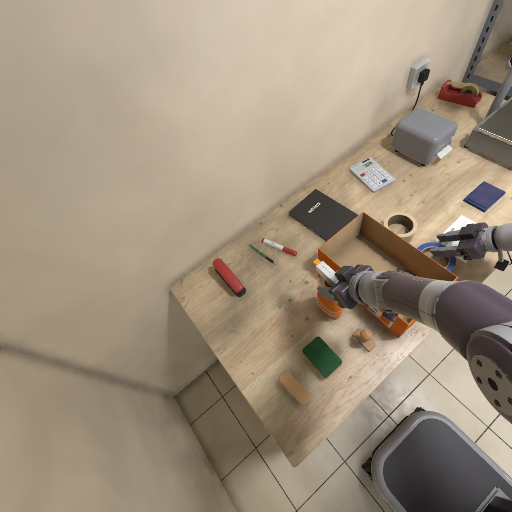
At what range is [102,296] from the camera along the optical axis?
88.4 cm

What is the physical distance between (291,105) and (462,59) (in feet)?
3.332

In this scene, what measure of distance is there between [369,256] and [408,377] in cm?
93.3

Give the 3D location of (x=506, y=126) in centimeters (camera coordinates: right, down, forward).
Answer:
(84.1, -43.5, 101.4)

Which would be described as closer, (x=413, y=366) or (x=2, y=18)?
(x=2, y=18)

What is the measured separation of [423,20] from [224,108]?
0.799m

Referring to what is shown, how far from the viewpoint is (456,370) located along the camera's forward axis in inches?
59.62

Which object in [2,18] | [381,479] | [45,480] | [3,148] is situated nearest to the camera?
[2,18]

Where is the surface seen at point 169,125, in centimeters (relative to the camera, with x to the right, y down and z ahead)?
(-19.6, -29.6, 68.4)

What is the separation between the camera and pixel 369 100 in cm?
109.2

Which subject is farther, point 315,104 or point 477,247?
point 315,104

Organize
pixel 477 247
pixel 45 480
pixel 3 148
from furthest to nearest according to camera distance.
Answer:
pixel 477 247, pixel 45 480, pixel 3 148

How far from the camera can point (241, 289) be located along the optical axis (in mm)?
955

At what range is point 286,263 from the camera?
39.99 inches

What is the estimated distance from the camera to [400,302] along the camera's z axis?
445 mm

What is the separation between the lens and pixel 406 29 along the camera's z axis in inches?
38.41

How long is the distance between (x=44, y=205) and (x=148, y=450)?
0.905m

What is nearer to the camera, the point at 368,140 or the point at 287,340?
the point at 287,340

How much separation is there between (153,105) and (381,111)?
932 millimetres

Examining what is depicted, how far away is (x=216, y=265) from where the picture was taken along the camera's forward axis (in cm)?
99.2

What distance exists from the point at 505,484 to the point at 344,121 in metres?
1.432

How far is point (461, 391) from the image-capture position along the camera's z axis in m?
1.465

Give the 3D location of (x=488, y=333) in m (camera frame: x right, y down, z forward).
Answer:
(0.208, 0.069, 0.269)
